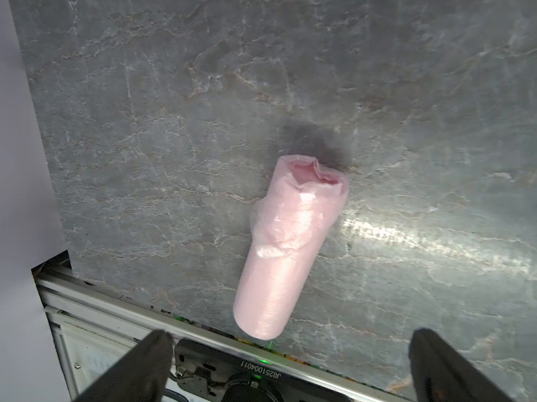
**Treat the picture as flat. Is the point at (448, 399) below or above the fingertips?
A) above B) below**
B

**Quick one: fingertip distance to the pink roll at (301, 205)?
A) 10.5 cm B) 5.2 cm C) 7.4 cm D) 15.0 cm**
C

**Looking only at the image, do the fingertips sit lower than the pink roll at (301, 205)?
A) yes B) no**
A

